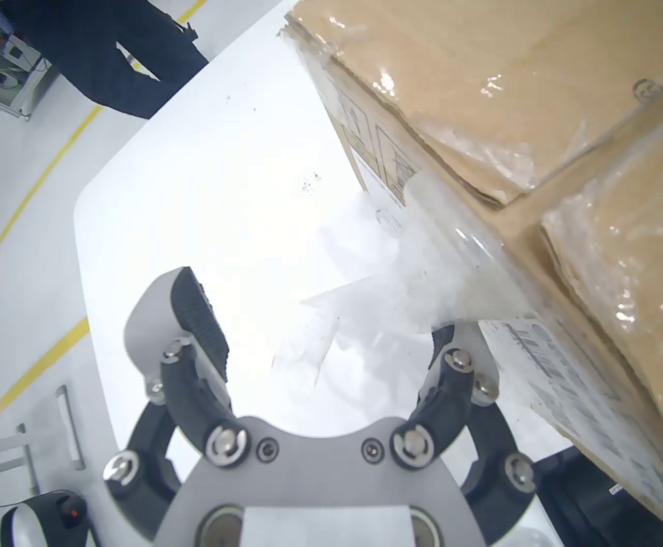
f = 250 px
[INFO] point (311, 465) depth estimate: 5.5 cm
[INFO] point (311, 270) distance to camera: 25.4 cm
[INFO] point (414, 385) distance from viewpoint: 21.0 cm
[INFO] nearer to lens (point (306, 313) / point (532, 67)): Point (532, 67)
